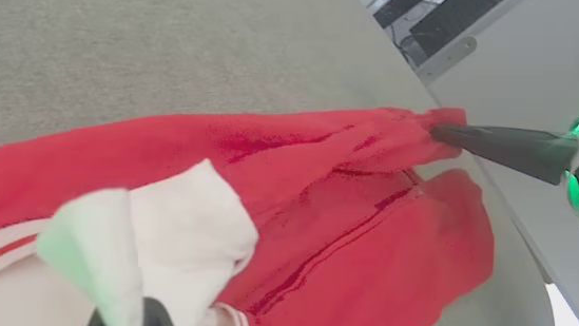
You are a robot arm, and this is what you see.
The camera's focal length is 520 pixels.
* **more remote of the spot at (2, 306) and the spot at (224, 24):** the spot at (224, 24)
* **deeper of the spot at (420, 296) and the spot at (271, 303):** the spot at (420, 296)
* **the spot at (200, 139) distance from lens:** 255 millimetres
